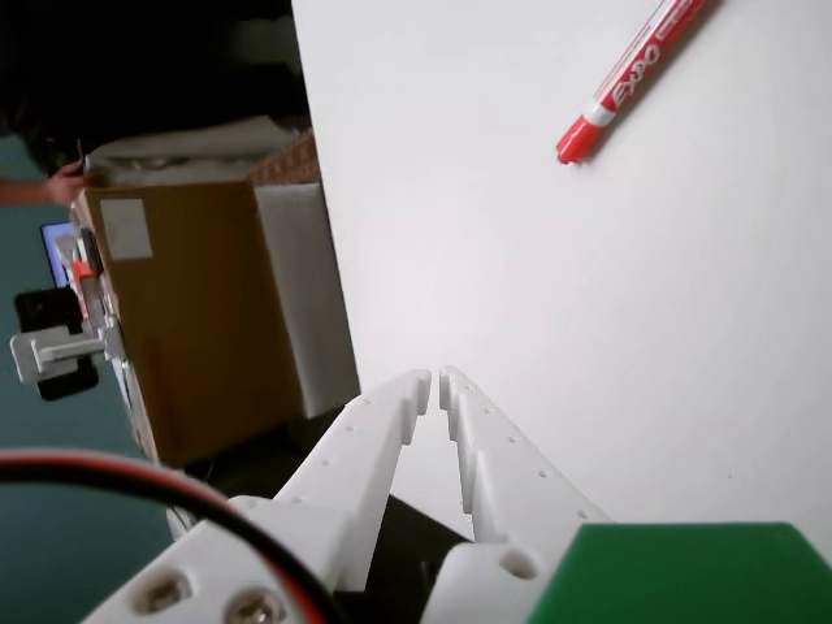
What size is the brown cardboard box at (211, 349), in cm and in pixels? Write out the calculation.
Real span ≈ 44.8 cm
Opposite edges: (161, 187), (240, 441)
Span in the image = sqrt((240 - 161)^2 + (441 - 187)^2) = 266 px
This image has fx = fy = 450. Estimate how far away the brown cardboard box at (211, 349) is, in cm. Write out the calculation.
Depth = focal length * real span / span in the image = 450 * 44.8 / 266 = 75.8 cm
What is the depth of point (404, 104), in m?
0.372
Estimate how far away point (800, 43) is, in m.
0.186
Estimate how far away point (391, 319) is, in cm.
51.3
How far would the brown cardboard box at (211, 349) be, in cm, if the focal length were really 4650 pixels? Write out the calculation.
Depth = focal length * real span / span in the image = 4650 * 44.8 / 266 = 783.2 cm
